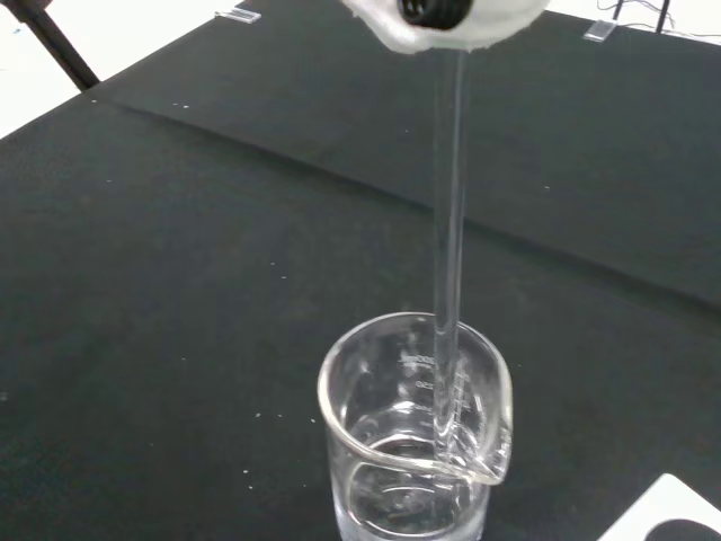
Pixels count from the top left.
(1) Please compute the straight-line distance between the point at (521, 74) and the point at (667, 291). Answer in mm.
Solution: 262 millimeters
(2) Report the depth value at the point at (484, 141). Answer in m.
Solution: 0.520 meters
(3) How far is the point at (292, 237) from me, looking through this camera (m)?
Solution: 0.447 meters
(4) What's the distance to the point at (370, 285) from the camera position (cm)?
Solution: 41.3 centimeters
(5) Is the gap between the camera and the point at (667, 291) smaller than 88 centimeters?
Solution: yes
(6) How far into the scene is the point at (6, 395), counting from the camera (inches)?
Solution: 14.3 inches
